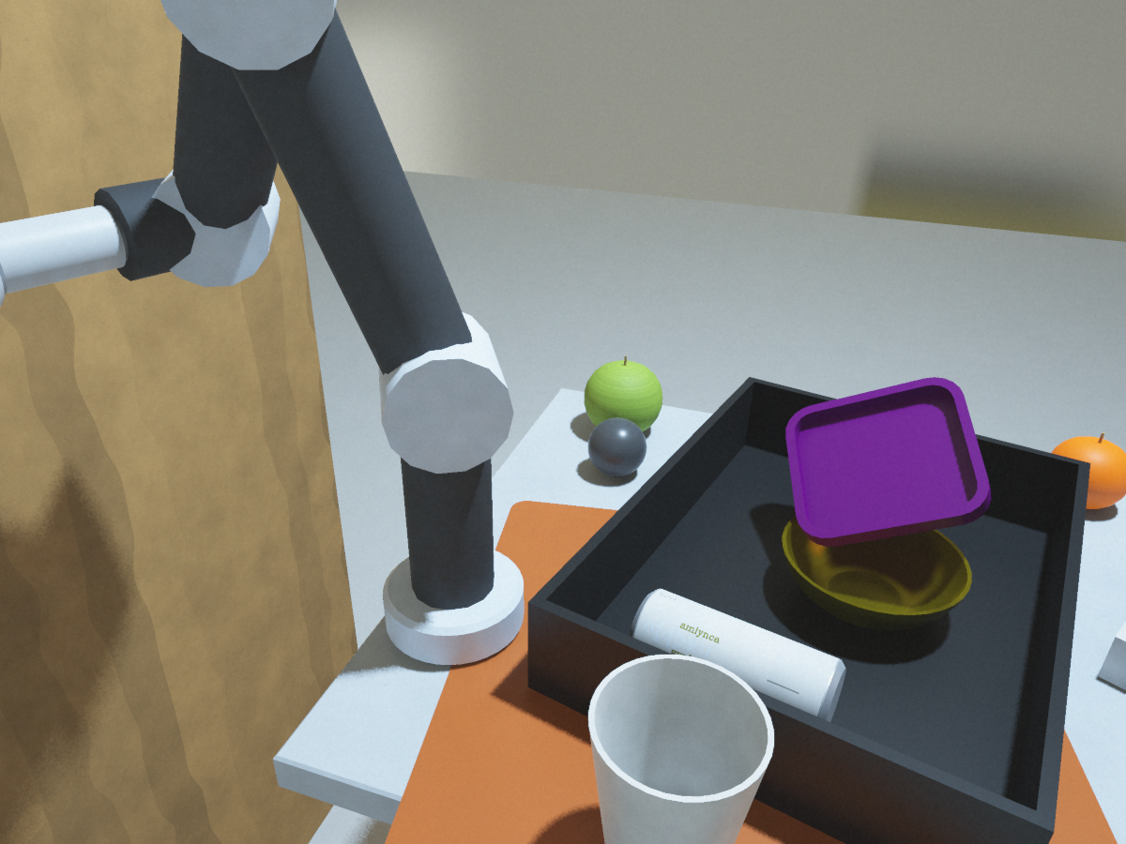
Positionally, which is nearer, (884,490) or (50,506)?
(884,490)

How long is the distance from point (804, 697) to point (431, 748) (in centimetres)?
23.3

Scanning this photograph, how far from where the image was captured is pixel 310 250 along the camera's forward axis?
3.92 m

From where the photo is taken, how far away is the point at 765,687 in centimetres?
51.3

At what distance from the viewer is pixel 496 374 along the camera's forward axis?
491 millimetres

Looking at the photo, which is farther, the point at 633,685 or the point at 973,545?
the point at 973,545

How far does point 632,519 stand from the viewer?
62.9 cm

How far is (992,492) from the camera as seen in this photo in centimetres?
73.9

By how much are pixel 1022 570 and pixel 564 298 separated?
2833 millimetres

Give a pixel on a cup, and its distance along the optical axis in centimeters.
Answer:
[677,751], 46.8 centimeters

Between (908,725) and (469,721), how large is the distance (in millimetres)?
285

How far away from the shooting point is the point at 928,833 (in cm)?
43.3

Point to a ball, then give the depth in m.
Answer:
(616, 446), 0.767 m

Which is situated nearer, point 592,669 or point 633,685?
point 633,685

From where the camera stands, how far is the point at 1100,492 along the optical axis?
73.6 cm

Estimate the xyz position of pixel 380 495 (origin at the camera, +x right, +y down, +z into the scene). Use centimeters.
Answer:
(-46.9, 18.9, 212.5)

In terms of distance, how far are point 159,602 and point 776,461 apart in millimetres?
660

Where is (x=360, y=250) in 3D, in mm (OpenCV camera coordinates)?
(-109, -93, 448)

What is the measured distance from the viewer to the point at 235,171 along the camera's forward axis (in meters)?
0.49
